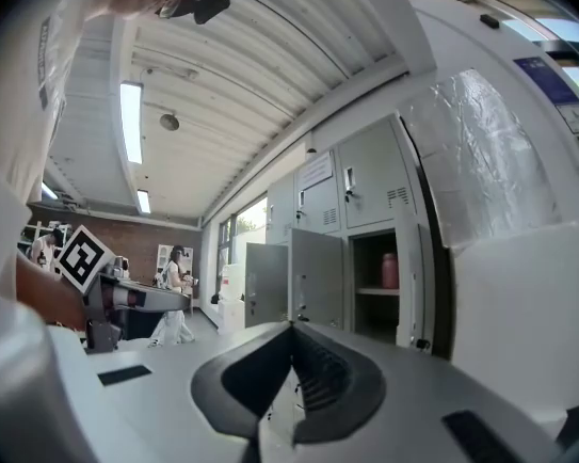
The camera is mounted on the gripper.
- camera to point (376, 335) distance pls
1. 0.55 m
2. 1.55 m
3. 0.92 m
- 1. 0.55 m
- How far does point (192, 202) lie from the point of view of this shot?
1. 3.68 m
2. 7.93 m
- 1. 3.68 m
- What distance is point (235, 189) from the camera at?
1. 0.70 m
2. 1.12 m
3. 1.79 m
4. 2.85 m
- 4. 2.85 m
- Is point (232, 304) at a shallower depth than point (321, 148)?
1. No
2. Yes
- 1. No
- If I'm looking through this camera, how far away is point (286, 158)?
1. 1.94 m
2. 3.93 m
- 1. 1.94 m
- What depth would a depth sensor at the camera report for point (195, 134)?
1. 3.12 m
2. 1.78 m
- 2. 1.78 m
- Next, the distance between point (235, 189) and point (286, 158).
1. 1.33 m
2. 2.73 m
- 1. 1.33 m
